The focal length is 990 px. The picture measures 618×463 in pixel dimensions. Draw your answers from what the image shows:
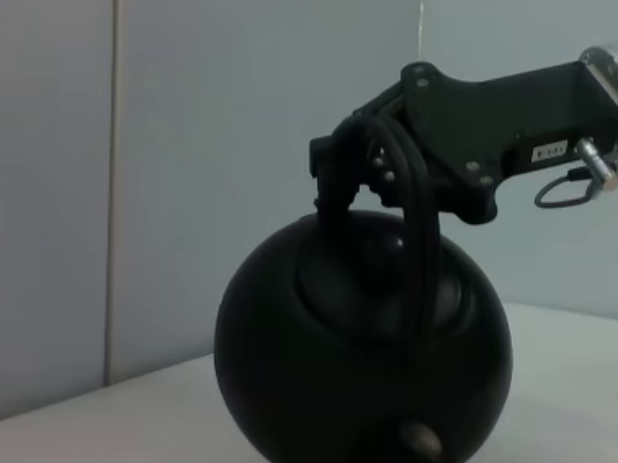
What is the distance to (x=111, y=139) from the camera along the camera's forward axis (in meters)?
0.627

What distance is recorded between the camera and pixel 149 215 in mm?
665

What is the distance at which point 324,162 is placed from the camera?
42.1 cm

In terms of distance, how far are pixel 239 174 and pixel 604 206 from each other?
348 mm

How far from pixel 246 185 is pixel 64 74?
19.5 centimetres

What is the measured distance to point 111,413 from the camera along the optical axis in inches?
23.69

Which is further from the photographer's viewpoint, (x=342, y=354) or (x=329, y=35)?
(x=329, y=35)

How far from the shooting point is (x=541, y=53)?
894mm

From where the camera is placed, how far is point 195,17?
67.5 cm

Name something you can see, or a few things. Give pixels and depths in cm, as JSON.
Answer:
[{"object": "handle", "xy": [406, 192], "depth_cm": 38.4}, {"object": "teapot", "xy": [362, 354], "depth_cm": 38.1}]

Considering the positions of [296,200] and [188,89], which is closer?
[188,89]

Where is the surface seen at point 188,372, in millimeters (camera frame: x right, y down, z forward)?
(-81, 95, 686)

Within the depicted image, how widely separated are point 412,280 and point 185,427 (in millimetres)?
245

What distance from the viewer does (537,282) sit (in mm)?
926

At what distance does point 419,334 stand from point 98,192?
30.4 centimetres

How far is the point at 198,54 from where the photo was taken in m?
0.683

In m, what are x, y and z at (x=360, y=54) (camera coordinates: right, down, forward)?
(0.045, -0.154, 0.857)

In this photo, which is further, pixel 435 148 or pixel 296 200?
pixel 296 200
